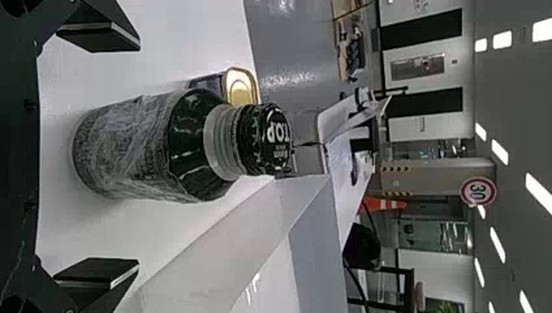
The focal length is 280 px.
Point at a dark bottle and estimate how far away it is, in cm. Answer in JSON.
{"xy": [165, 146], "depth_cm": 13.9}
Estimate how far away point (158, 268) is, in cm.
23.3
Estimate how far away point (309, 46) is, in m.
3.66
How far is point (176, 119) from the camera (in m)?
0.14
